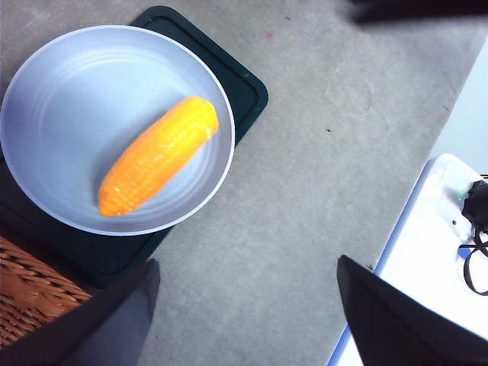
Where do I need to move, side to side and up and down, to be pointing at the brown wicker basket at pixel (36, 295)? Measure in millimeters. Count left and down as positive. +161, +99
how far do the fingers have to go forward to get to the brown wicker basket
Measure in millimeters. 110
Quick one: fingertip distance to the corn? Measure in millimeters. 208
